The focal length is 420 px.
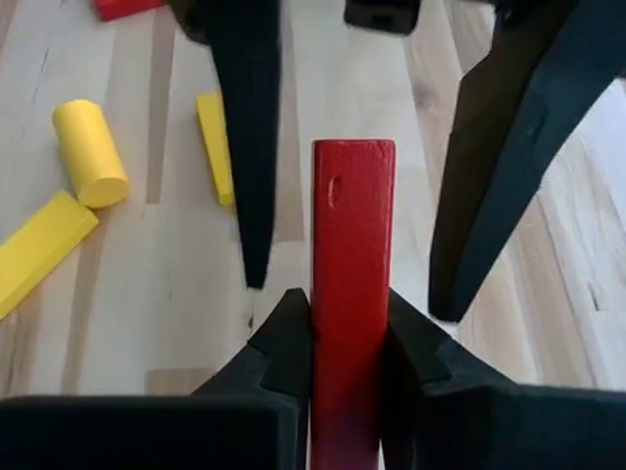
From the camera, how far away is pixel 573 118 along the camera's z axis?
0.297 ft

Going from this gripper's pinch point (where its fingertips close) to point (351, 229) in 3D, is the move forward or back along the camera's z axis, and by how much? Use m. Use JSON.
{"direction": "back", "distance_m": 0.030}

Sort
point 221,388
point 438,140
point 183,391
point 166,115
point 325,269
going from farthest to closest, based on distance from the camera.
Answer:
point 438,140
point 166,115
point 183,391
point 325,269
point 221,388

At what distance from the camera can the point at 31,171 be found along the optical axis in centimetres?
25.3

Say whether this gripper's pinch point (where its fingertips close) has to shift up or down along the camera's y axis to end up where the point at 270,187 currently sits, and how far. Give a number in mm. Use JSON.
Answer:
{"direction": "up", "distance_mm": 29}

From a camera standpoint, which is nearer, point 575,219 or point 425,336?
point 425,336

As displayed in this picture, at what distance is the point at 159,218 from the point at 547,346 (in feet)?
0.80

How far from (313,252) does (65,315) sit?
0.20 metres

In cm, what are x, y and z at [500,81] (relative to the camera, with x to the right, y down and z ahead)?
(4.4, -3.6, 10.2)

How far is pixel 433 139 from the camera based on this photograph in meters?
0.31

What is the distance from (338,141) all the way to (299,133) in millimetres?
223

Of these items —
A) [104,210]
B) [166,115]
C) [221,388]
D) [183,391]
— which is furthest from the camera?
[166,115]

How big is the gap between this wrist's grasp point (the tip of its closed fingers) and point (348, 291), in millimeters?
30

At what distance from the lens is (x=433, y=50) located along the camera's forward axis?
34.2cm

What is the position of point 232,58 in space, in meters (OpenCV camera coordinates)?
(-0.017, -0.036, 0.086)

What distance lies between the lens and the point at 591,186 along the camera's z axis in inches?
12.21

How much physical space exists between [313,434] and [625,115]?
0.38 m

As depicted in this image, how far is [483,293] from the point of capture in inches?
10.46

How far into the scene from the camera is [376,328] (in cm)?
8.1

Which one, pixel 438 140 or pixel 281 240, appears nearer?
pixel 281 240

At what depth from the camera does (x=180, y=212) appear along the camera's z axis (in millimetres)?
258

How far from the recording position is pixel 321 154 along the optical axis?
0.255ft

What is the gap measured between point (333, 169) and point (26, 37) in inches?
12.95

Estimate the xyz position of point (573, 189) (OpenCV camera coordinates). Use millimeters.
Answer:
(181, -31, 307)

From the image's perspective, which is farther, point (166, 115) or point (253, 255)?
point (166, 115)

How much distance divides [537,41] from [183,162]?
22.3cm

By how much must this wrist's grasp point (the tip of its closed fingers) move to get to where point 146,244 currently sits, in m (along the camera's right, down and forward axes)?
(-0.103, -0.013, 0.137)
